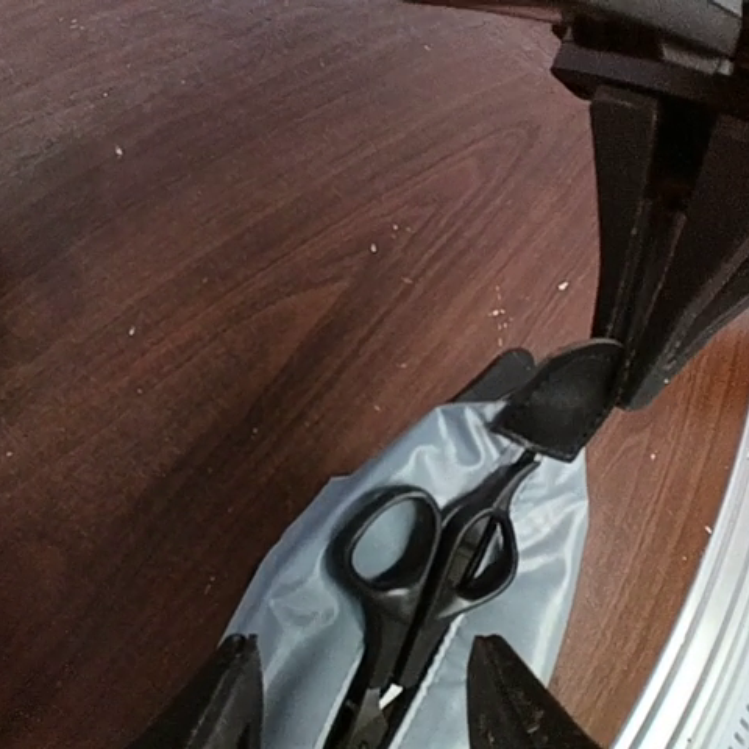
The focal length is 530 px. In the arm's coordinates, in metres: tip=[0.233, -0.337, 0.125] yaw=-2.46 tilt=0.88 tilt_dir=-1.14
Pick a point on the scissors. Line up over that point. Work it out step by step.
Scissors: pixel (459, 560)
Spot straight below the gripper: (330, 650)
Error right in the picture ≈ 0.033 m
Error up in the picture ≈ 0.023 m
Picture right, in the arm's axes = (cos(yaw), sin(yaw)) = (cos(-2.46), sin(-2.46)) = (-0.777, -0.630)
Picture up, in the arm's axes = (-sin(yaw), cos(yaw)) = (0.630, -0.777)
Move = error right × picture right + error up × picture up = 0.033 × (-0.777, -0.630) + 0.023 × (0.630, -0.777) = (-0.011, -0.039) m
Target = tip + move = (0.233, -0.337) + (-0.011, -0.039) = (0.222, -0.376) m
Distance to move = √((-0.011)² + (-0.039)²) = 0.041 m
Lined up already (within 0.02 m)? 0.041 ≥ 0.02, so no
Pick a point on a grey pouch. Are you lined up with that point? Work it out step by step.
Grey pouch: pixel (303, 617)
Spot straight below the gripper: (330, 650)
Error right in the picture ≈ -0.007 m
Error up in the picture ≈ 0.008 m
Picture right, in the arm's axes = (cos(yaw), sin(yaw)) = (cos(-2.46), sin(-2.46)) = (-0.777, -0.630)
Picture up, in the arm's axes = (-sin(yaw), cos(yaw)) = (0.630, -0.777)
Move = error right × picture right + error up × picture up = -0.007 × (-0.777, -0.630) + 0.008 × (0.630, -0.777) = (0.010, -0.002) m
Target = tip + move = (0.233, -0.337) + (0.010, -0.002) = (0.243, -0.339) m
Distance to move = √(0.010² + (-0.002)²) = 0.010 m
Lined up (within 0.02 m)? 0.010 < 0.02, so yes
